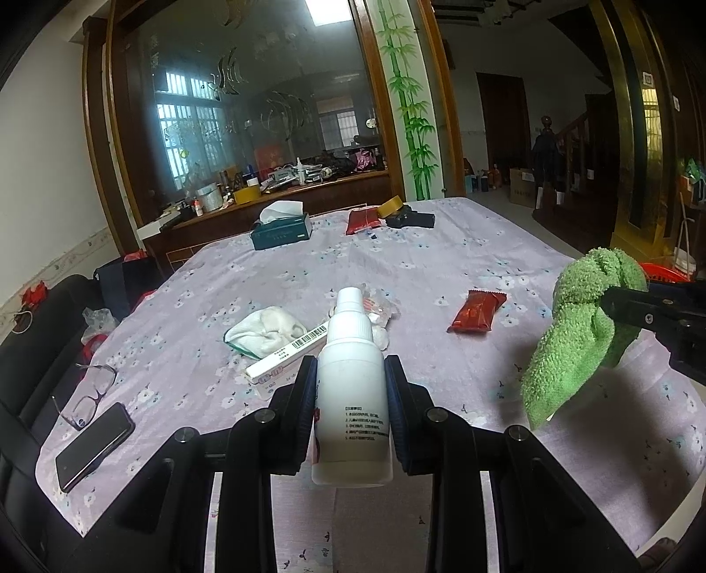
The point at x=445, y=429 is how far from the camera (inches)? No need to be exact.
3
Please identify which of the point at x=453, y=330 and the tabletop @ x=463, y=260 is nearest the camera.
point at x=453, y=330
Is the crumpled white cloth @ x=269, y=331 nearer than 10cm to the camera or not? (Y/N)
N
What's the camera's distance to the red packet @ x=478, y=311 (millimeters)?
262
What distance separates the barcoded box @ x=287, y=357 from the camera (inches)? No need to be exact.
9
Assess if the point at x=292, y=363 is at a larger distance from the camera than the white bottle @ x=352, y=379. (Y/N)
Y
